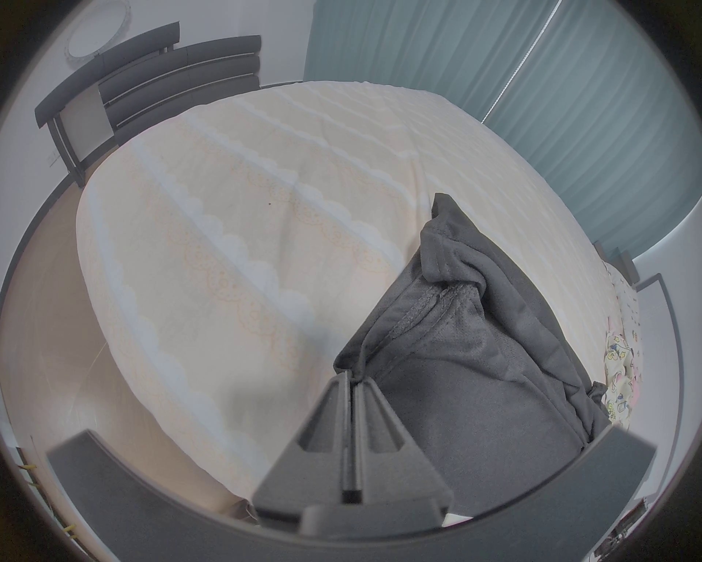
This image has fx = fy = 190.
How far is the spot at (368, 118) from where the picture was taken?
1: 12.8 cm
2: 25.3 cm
2
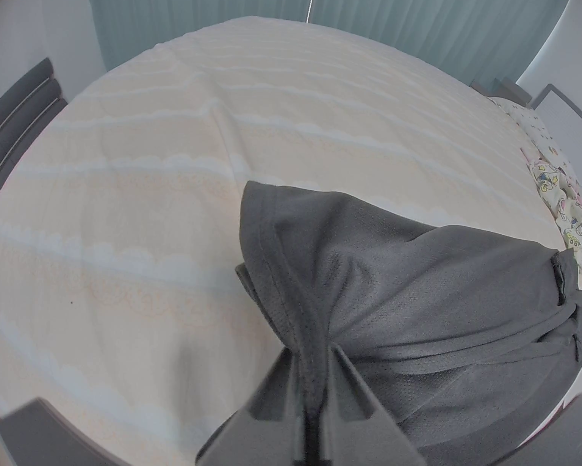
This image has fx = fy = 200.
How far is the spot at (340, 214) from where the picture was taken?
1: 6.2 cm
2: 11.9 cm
2
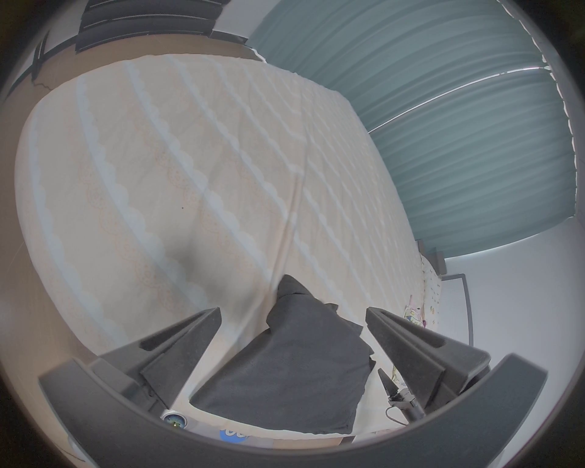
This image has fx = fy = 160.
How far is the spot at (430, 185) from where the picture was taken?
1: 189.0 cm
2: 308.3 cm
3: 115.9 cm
3
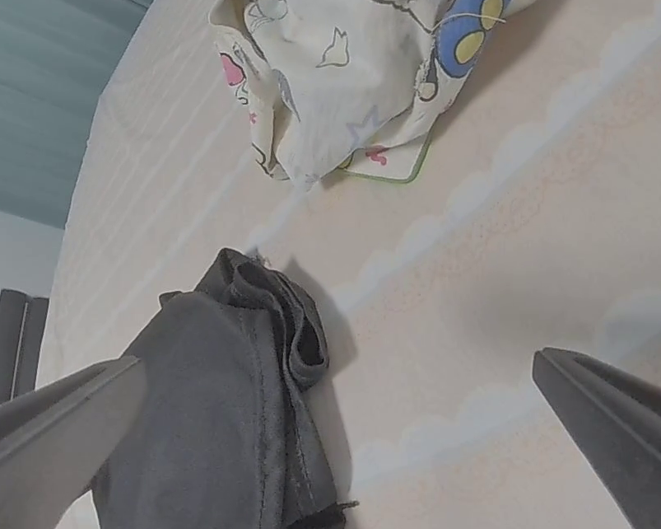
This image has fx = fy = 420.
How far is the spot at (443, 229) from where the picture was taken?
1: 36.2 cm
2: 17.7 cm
2
